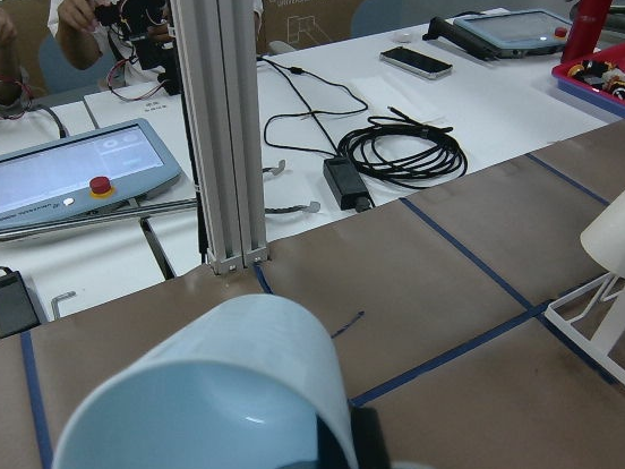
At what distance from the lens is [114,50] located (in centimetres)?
121.2

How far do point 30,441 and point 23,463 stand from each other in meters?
0.021

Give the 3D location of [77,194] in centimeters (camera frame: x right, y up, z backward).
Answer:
(-35.4, 6.0, -79.5)

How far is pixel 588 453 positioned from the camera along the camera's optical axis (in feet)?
1.471

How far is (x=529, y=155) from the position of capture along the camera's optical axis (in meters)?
0.815

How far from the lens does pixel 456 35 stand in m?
1.313

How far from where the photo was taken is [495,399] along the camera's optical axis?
19.23 inches

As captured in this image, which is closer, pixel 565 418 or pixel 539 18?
pixel 565 418

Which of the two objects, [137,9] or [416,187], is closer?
[416,187]

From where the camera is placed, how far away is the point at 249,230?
57.8 centimetres

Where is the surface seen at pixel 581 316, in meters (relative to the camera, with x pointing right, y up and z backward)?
(0.289, -0.088, -0.560)

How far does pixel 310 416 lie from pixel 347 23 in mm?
3105

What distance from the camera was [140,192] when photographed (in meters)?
0.808

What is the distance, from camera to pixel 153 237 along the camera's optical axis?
0.776 meters

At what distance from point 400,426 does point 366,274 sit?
193mm

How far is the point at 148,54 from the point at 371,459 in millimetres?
1121

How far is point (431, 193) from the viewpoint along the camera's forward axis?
2.419ft

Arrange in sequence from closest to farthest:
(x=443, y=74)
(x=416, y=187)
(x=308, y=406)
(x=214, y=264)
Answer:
(x=308, y=406) → (x=214, y=264) → (x=416, y=187) → (x=443, y=74)

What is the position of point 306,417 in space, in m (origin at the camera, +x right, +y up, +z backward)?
(-0.002, -0.068, -0.192)

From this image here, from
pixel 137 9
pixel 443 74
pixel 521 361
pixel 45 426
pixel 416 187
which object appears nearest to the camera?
pixel 45 426

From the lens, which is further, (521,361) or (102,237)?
(102,237)

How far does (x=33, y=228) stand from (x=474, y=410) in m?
0.618

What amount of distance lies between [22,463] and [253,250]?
0.297m
